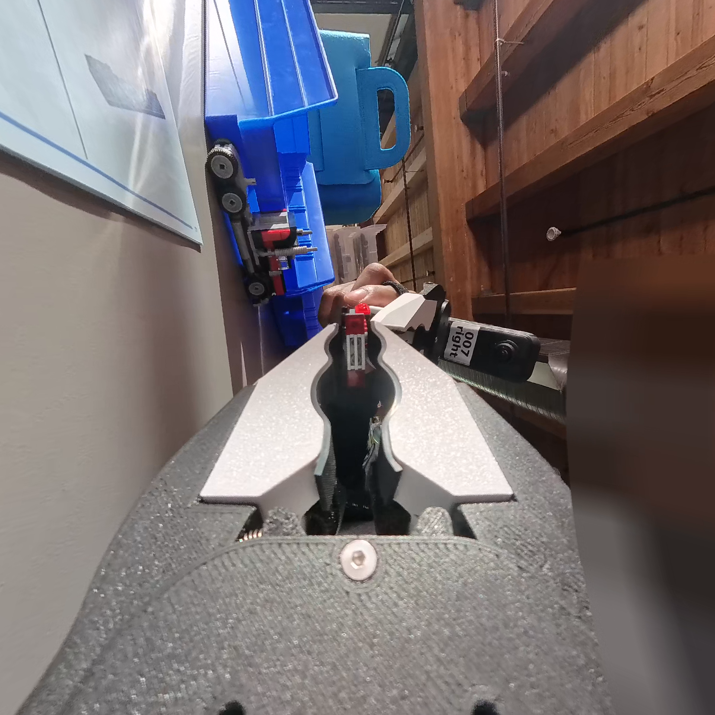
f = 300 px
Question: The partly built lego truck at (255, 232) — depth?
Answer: The camera sees the partly built lego truck at (255, 232) at a depth of 25.7 cm.

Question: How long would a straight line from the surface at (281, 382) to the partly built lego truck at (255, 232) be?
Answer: The straight-line distance between the surface at (281, 382) and the partly built lego truck at (255, 232) is 20.8 cm.

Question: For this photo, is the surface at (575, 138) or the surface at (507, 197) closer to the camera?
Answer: The nearer to the camera, of the surface at (575, 138) and the surface at (507, 197), is the surface at (575, 138).

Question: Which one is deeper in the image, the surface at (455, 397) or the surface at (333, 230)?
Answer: Of the surface at (333, 230) and the surface at (455, 397), the more distant from the viewpoint is the surface at (333, 230).

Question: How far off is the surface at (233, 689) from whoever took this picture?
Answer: The surface at (233, 689) sits 3.8 cm from the camera.

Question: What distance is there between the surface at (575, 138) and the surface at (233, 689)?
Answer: The distance of the surface at (575, 138) from the surface at (233, 689) is about 335.4 cm.

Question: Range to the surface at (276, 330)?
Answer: The surface at (276, 330) is at a depth of 52.7 cm.

